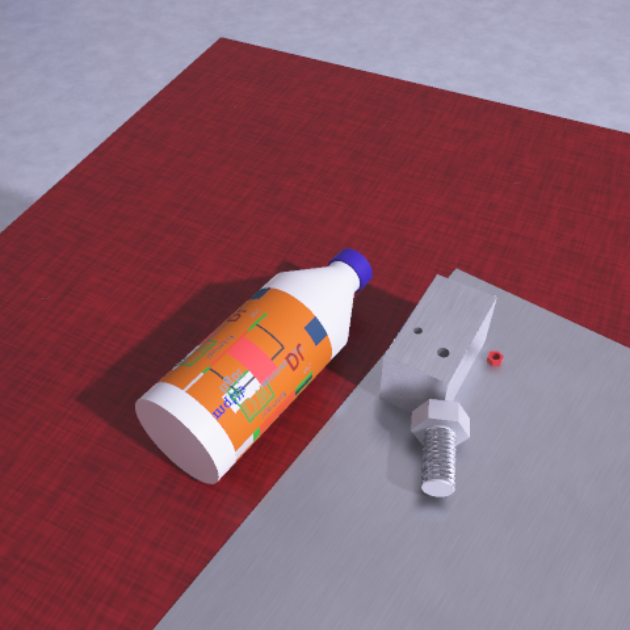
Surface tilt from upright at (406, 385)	0 degrees
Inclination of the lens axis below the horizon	49 degrees
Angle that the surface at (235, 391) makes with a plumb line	55 degrees
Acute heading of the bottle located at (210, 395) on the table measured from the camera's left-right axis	53 degrees
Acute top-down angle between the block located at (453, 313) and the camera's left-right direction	60 degrees
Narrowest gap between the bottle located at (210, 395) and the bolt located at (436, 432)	0.062 m
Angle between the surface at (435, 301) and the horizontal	0 degrees
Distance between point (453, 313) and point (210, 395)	0.169 m
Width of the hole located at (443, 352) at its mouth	0.008 m
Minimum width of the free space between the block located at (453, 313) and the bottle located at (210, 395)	0.032 m
